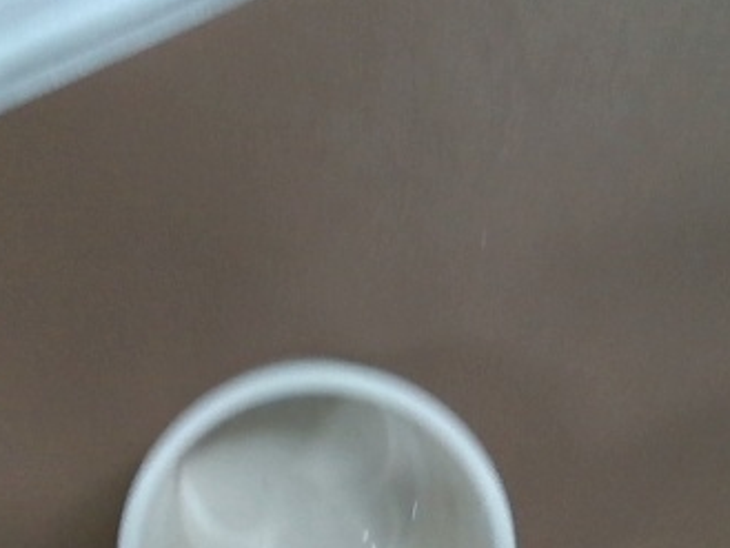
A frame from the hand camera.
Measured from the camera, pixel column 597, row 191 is 11.6 inches away.
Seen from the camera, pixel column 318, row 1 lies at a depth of 11.3 inches.
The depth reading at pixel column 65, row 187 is 10.9 inches.
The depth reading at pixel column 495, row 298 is 11.4 inches.
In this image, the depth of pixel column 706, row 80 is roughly 11.8 inches.
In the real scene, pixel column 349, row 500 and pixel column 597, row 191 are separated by 5.1 inches, point to point.
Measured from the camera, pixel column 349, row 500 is 10.9 inches away.
